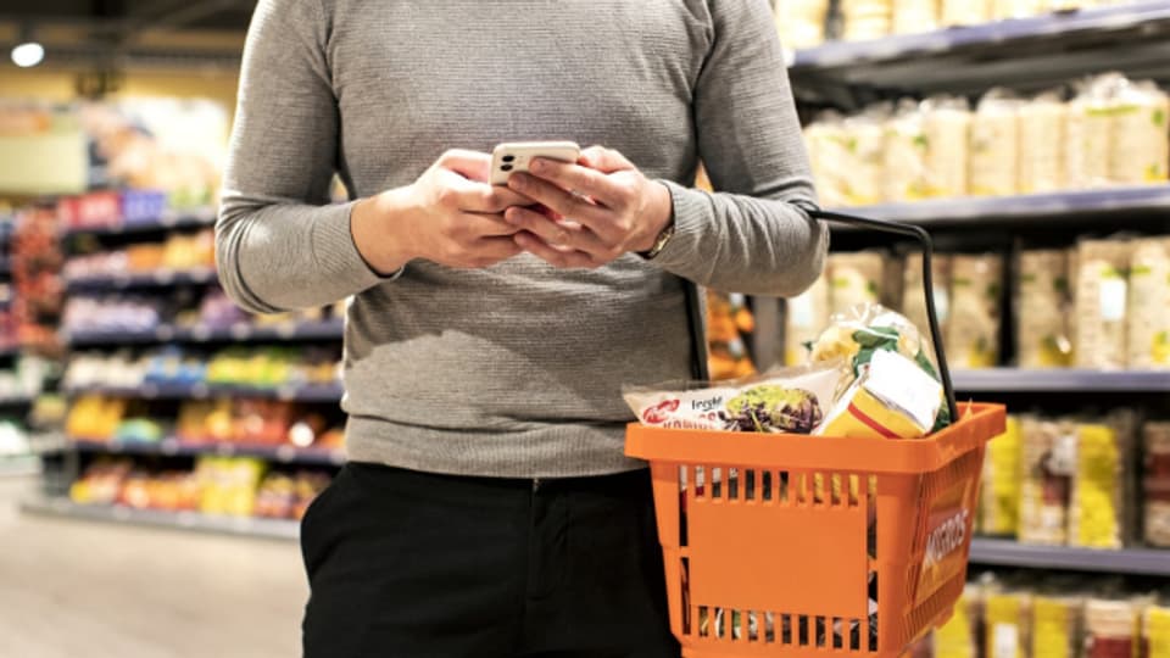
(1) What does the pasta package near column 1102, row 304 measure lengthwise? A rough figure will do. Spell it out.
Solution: Twenty-three centimetres
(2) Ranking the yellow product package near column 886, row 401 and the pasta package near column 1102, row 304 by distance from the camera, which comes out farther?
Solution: The pasta package
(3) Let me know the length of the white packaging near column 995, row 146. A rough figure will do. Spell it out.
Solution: Twenty centimetres
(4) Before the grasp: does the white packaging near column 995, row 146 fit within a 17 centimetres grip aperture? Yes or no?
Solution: Yes
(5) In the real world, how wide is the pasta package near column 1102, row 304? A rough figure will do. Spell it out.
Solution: Nine centimetres
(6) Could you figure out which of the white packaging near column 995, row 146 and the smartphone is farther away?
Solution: The white packaging
